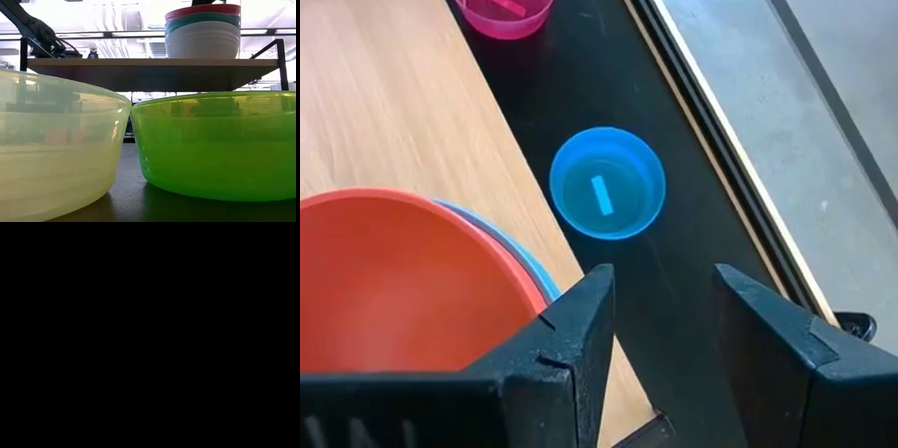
In this image, the depth of the red bowl near (369, 289) is roughly 18.6 cm.
